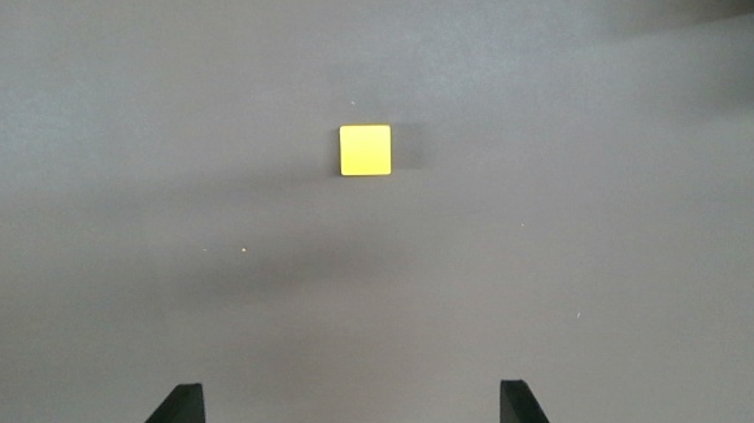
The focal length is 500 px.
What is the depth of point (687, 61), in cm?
52.4
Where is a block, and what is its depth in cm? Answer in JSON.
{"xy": [364, 142], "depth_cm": 49.6}
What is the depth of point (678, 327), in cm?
58.4
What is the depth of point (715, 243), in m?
0.563
